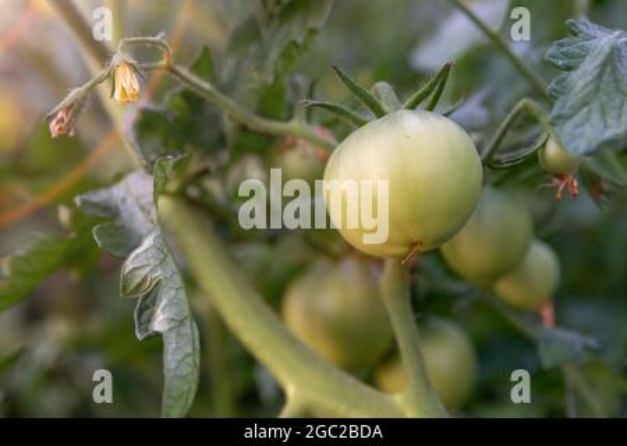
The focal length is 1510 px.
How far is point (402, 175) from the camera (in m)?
0.445
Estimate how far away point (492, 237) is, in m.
0.551
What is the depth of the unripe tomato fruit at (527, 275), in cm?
60.8
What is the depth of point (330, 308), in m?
0.601
